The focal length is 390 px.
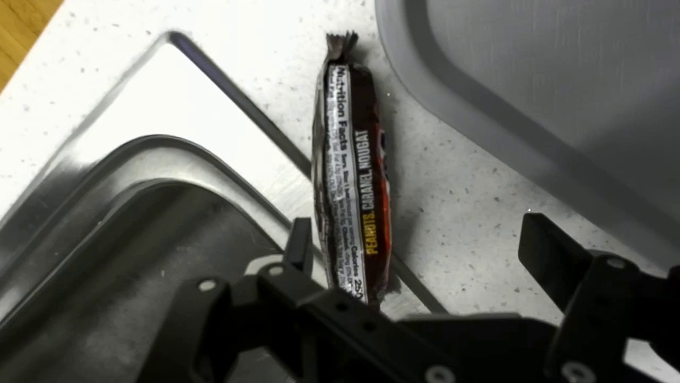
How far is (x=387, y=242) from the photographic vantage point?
0.583ft

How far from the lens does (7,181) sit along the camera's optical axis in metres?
0.223

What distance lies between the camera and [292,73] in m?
0.180

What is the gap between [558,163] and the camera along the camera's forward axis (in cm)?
16.3

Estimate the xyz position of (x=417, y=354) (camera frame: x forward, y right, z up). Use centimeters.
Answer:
(7.4, 1.4, -3.2)

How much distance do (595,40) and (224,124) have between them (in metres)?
0.166

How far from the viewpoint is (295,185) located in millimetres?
198

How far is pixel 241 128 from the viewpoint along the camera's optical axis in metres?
0.190

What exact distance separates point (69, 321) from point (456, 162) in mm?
440

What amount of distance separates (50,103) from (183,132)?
0.242 feet

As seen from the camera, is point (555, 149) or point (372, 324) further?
point (555, 149)

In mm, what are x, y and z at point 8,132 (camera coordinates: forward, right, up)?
(211, -182, 30)

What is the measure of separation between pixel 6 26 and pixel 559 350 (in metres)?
1.494

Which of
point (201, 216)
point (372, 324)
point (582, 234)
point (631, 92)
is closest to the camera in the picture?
point (372, 324)

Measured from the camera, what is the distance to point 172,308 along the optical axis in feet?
0.319

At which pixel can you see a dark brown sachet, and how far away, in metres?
(350,175), 0.165 metres

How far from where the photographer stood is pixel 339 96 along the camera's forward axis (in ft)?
0.494

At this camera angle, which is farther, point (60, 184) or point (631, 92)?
point (60, 184)
